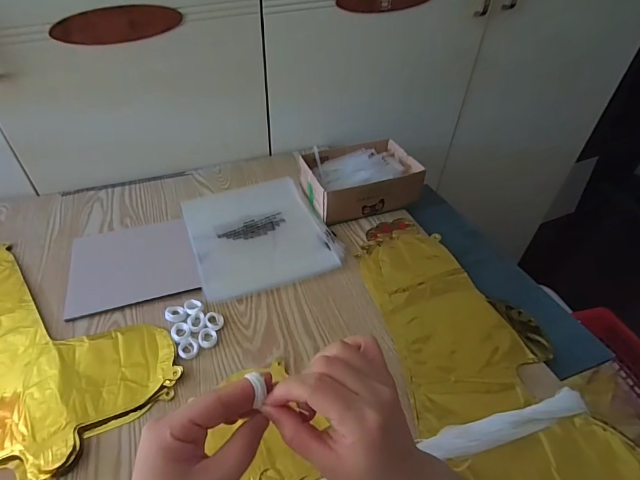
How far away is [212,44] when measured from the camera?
654 millimetres

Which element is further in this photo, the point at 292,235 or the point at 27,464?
the point at 292,235

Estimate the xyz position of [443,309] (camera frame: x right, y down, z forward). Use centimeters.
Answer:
(16.1, 9.3, 53.1)

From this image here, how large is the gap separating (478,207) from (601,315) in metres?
0.63

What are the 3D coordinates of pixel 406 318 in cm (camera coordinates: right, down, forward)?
(11.2, 10.4, 52.5)

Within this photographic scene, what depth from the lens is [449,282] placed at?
1.857 feet

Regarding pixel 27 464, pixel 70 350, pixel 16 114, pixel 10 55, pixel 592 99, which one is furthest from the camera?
pixel 592 99

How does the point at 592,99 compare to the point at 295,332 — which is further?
the point at 592,99

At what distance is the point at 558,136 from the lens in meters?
1.22

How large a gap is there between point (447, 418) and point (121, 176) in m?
0.68

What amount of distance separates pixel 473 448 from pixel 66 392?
44.4cm

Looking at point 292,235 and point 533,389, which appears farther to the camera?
point 292,235

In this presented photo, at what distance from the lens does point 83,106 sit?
619mm

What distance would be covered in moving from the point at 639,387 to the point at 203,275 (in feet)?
3.07

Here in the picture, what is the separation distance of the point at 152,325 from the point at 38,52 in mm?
458

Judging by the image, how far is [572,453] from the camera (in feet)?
1.38

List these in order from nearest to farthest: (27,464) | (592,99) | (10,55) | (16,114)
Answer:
(27,464)
(10,55)
(16,114)
(592,99)

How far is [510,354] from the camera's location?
49.4 cm

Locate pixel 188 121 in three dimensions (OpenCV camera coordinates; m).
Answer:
(-0.254, -0.227, 0.714)

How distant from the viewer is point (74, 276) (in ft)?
1.77

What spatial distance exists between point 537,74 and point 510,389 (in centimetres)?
106.1

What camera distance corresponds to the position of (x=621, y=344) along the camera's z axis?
887 millimetres

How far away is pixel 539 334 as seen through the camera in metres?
0.55
